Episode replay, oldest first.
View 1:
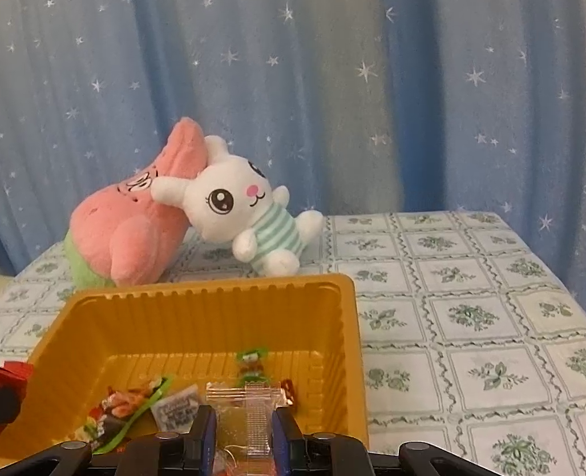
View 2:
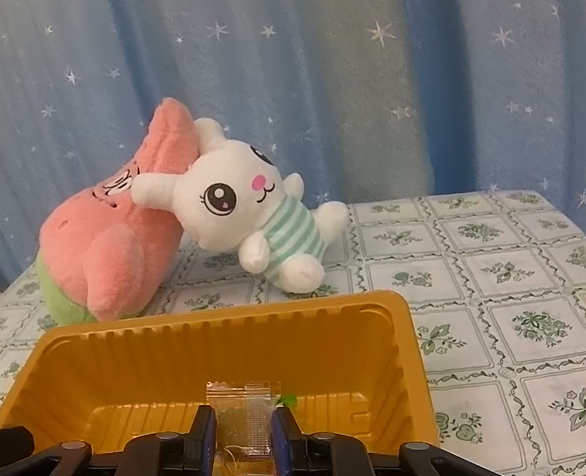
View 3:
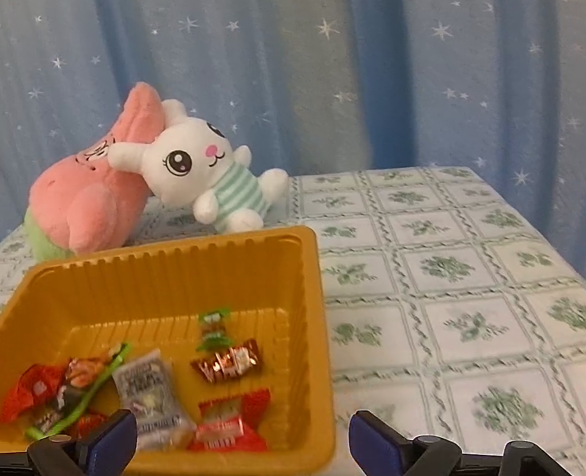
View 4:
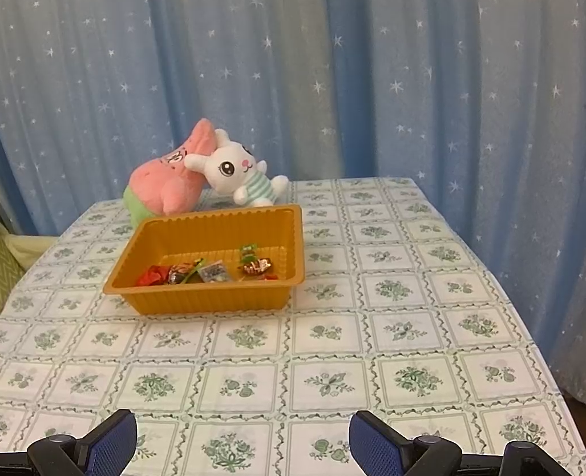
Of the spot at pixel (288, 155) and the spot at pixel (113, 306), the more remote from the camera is the spot at pixel (288, 155).
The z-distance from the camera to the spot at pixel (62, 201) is 138.2 cm.
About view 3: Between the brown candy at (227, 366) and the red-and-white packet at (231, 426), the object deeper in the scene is the brown candy.
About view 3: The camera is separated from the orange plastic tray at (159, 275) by 35.8 cm.
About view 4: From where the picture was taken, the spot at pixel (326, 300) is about 58.6 cm away.
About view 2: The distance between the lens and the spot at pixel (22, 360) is 37.9 cm.
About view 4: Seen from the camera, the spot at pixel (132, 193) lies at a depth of 78.3 cm.
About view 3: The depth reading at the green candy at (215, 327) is 33.3 cm.
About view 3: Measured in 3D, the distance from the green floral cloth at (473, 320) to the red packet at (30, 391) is 35.7 cm.
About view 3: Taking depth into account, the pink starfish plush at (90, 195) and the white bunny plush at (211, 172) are 13.2 cm apart.
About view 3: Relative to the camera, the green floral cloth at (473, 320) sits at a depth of 33.4 cm.
